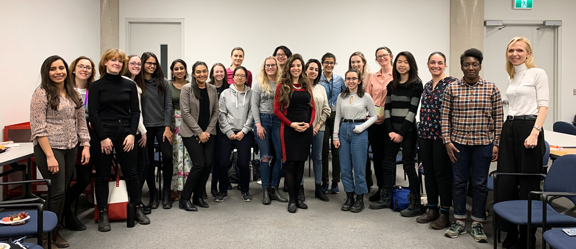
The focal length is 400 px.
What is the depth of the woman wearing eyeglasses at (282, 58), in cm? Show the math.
Endpoints: (291, 52), (279, 73)
Actual span ≈ 27.9 cm
Span in the image = √((291 − 279)² + (73 − 52)²) = 24 px
Depth = focal length × actual span ÷ span in the image = 400 × 27.9 ÷ 24 = 465.0 cm
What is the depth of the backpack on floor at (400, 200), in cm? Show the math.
Endpoints: (399, 185), (399, 211)
Actual span ≈ 25.8 cm
Span in the image = 211 − 185 = 26 px
Depth = focal length × actual span ÷ span in the image = 400 × 25.8 ÷ 26 = 396.9 cm
